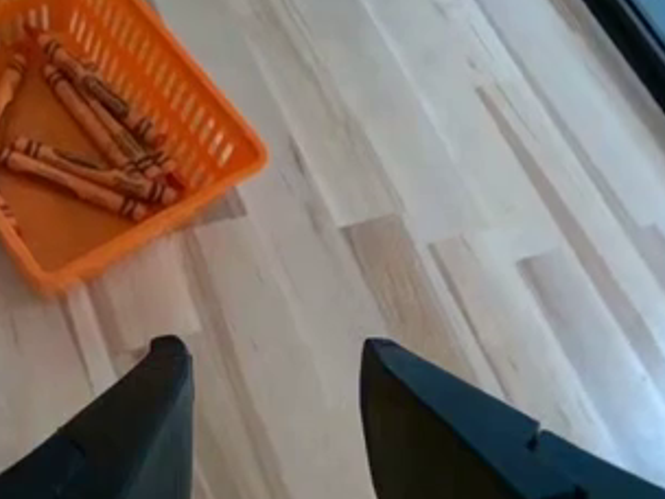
Which sits in front relative to the camera, the spot at [327, 167] or the orange basket at [204, 99]?

the orange basket at [204, 99]

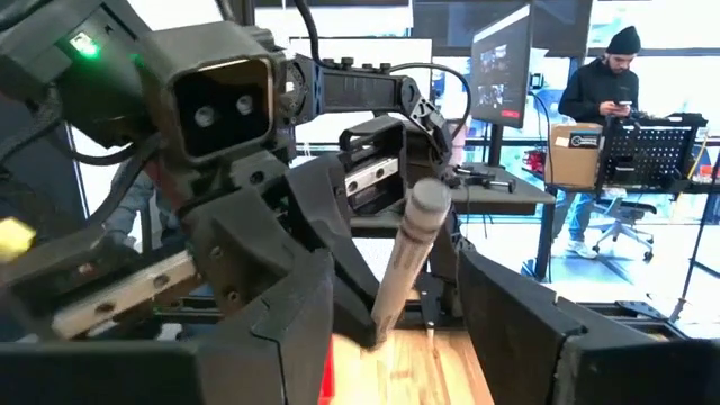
Which sits in front relative to the camera, the spot at [446, 54] or the crayon at [406, 259]?

the crayon at [406, 259]

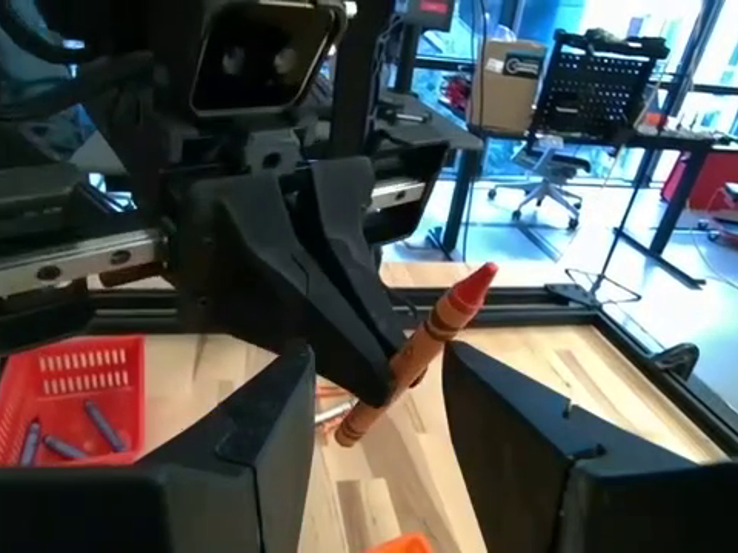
Which sits in front relative to the camera, the crayon at [431, 346] or the spot at [492, 255]?

the crayon at [431, 346]

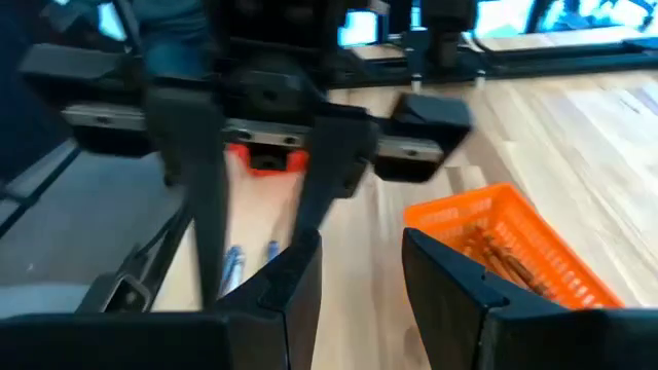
Which sits in front relative to the camera, the spot at [385, 343] or the spot at [20, 195]?

the spot at [385, 343]

